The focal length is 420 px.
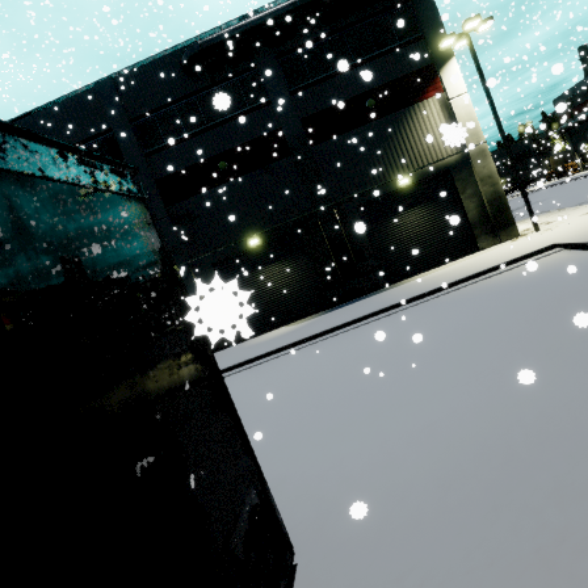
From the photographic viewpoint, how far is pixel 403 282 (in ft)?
65.6

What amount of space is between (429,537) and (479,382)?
3.48 m

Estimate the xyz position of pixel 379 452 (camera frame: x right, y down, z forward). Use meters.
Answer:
(1.30, 2.34, 6.26)

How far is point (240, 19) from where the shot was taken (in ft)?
66.2

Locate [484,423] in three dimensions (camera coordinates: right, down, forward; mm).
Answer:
(2703, 1810, 5774)

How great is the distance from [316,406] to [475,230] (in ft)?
48.8

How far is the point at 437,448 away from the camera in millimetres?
5675

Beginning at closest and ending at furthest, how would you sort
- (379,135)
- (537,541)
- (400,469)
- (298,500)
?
(537,541) < (400,469) < (298,500) < (379,135)

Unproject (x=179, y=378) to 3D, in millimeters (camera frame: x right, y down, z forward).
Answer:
(-621, 462, 2410)

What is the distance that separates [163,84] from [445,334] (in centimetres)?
1896

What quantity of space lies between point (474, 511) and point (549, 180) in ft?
239

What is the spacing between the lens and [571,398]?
17.9 feet

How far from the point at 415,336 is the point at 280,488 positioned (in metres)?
3.06

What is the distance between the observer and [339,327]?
16040 mm

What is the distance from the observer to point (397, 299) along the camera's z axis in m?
16.3

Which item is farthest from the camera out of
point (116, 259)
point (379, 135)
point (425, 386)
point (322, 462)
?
point (379, 135)

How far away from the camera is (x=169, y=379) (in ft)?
7.60

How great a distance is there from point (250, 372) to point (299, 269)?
772 cm

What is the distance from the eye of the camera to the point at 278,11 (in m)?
18.8

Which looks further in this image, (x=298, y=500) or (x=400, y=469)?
(x=298, y=500)

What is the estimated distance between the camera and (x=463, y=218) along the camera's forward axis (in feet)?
66.9

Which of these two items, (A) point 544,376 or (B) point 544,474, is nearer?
(B) point 544,474

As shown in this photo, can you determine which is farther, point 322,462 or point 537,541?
point 322,462
